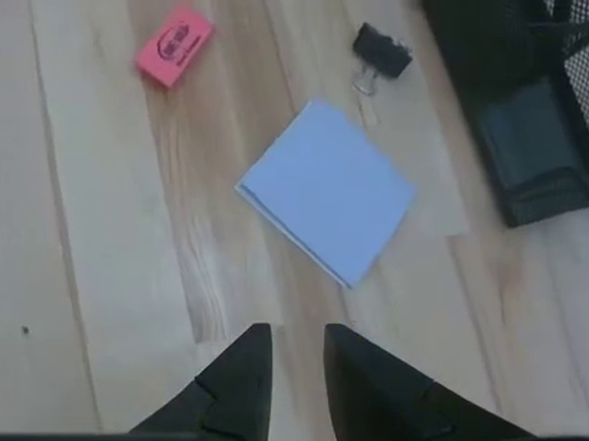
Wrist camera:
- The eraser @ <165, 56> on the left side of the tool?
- yep
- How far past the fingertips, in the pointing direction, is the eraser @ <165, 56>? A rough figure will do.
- 15 cm.
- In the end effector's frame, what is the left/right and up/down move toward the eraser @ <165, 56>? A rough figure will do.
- Left by 5 cm; up by 7 cm.
